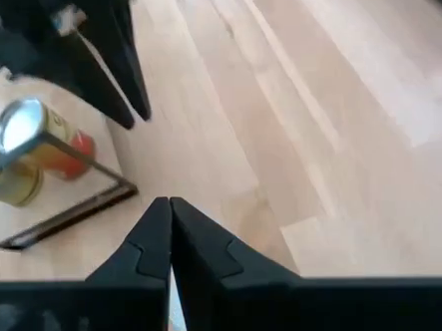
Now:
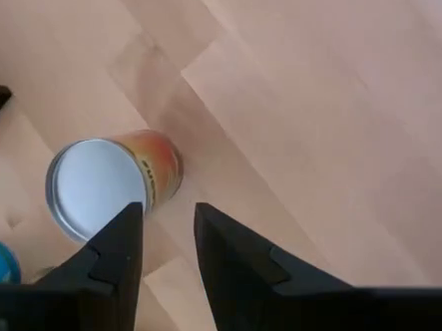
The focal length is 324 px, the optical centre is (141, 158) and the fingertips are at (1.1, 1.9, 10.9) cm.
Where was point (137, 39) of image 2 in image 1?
[252, 191]
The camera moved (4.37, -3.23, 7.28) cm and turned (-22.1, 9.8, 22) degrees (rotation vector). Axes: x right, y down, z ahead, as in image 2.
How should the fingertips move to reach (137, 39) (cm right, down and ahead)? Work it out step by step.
Match in image 1: (252, 191)
Lens distortion: small
Without the rotation = (252, 191) rotated by (22.1, -9.8, -22) degrees = (178, 32)
Shift in x = 178 - 137 = 41 px
Pixels from centre = 178 - 141 = 37 px
Depth = (focal length * move right - pixels from centre * move ahead) / shift = (324 * 4.37 - 37 * 7.28) / 41 = (1415.88 - 269.36) / 41 = 1146.52 / 41 = 28.0 cm
Right of the camera = (x - centre x) * depth / focal length = (137 - 141) * 28.0 / 324 = -0.3 cm
Down from the camera = (y - centre y) * depth / focal length = (39 - 158) * 28.0 / 324 = -10.3 cm
From the fingertips = (right, down, depth) - fingertips = (-0.3, -10.3, 28.0) - (1.1, 1.9, 10.9) = (-1.4, -12.2, 17.1) cm
Between the fingers? no
